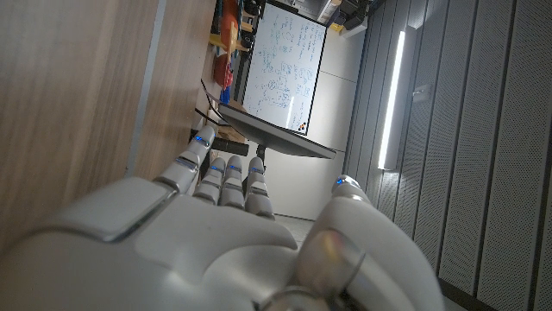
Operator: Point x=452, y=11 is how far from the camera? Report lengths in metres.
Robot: 1.47 m from the camera.
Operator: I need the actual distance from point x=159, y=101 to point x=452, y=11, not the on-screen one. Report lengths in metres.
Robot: About 2.18 m apart.
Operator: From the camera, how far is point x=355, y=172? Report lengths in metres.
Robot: About 2.22 m.
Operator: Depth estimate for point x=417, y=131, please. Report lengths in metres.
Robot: It's about 1.59 m away.
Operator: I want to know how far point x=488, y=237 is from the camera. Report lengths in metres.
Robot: 1.06 m or so.
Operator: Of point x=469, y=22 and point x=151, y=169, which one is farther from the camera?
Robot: My answer is point x=469, y=22.
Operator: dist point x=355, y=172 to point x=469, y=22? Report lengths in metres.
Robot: My estimate is 1.41 m.
